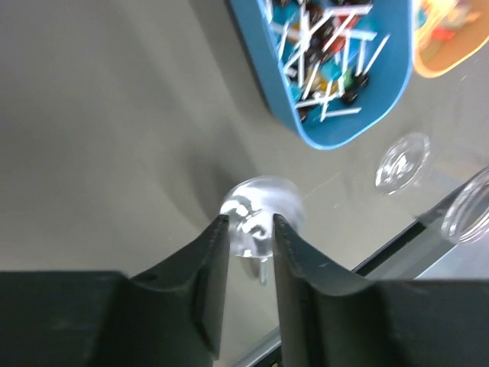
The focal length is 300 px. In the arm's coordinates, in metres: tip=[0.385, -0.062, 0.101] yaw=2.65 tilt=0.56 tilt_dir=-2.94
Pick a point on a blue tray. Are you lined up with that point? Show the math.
Blue tray: at (393, 17)
Spot straight below the gripper: (198, 156)
Gap right in the picture ≈ 0.135 m
Gap up in the picture ≈ 0.088 m
Picture right, in the arm's axes = (cos(yaw), sin(yaw)) = (cos(2.65), sin(2.65)) = (-0.882, 0.472)
Picture up, in the arm's axes = (-sin(yaw), cos(yaw)) = (-0.472, -0.882)
Move = gap right * picture right + gap up * picture up = 0.135 * (-0.882, 0.472) + 0.088 * (-0.472, -0.882) = (-0.161, -0.014) m
Target = tip + move = (0.385, -0.062) + (-0.161, -0.014) = (0.224, -0.076) m
Distance to move = sqrt((-0.161)^2 + (-0.014)^2) = 0.162 m
Lined up (within 0.02 m)? 0.162 >= 0.02, so no
